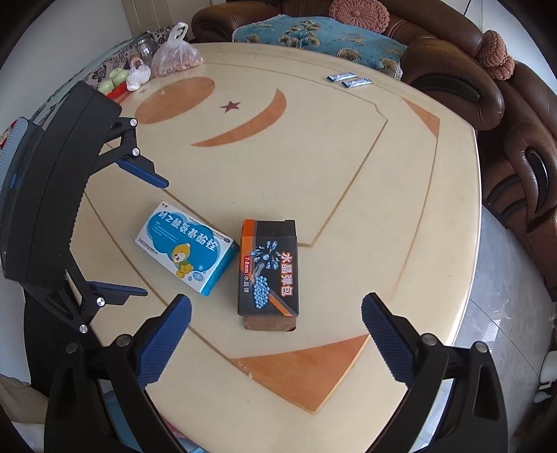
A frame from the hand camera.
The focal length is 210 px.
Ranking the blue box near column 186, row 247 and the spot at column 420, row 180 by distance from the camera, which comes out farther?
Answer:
The spot at column 420, row 180, by depth.
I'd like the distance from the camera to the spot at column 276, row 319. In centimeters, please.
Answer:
18.8 cm.
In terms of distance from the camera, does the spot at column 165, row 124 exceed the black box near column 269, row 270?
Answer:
yes
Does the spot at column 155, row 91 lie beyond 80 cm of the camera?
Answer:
no
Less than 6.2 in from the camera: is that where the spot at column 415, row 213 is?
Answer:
no
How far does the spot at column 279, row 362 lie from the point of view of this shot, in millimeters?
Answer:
Depth: 175 mm.
